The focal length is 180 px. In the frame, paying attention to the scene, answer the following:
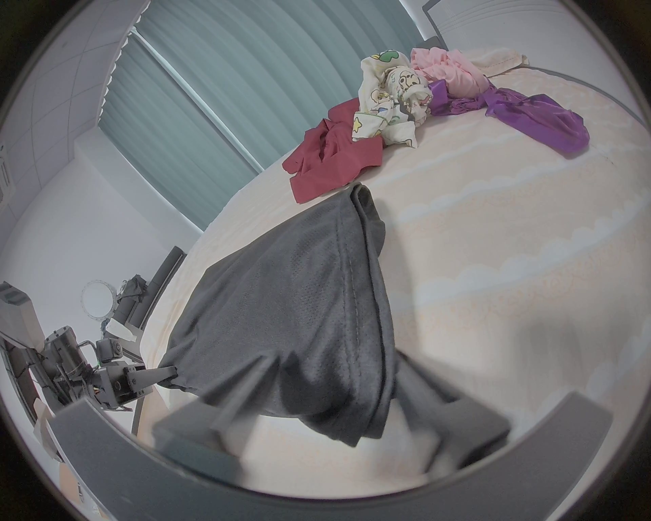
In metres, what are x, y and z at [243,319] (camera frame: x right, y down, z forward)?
(-0.082, 0.059, 0.164)

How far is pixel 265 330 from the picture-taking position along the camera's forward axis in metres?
0.144

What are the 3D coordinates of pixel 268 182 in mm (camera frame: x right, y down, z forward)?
(-243, -331, 692)

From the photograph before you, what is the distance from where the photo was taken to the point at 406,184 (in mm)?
168

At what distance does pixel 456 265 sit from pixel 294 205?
0.902ft

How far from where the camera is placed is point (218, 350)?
0.562ft

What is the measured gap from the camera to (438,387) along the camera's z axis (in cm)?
7.3

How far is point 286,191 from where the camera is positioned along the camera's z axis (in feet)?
1.345

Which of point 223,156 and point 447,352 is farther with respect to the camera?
point 223,156

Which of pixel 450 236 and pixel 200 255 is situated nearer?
pixel 450 236

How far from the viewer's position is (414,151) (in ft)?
0.657

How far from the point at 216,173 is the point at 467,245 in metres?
2.218

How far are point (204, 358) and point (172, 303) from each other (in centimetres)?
49.3

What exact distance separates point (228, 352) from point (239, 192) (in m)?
1.490

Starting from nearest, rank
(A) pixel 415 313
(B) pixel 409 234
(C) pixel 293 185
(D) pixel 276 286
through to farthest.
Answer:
1. (A) pixel 415 313
2. (B) pixel 409 234
3. (D) pixel 276 286
4. (C) pixel 293 185

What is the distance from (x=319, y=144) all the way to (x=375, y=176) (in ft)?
0.508

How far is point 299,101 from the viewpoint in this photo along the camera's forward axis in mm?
1099

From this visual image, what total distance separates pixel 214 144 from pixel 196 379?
2.009 meters

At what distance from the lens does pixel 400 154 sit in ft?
0.703

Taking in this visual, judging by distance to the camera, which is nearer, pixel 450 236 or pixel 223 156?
pixel 450 236

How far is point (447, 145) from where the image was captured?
166mm

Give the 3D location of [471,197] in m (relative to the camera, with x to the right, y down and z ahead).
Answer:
(0.117, -0.051, 0.111)

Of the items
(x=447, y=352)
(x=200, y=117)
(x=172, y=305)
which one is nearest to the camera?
(x=447, y=352)
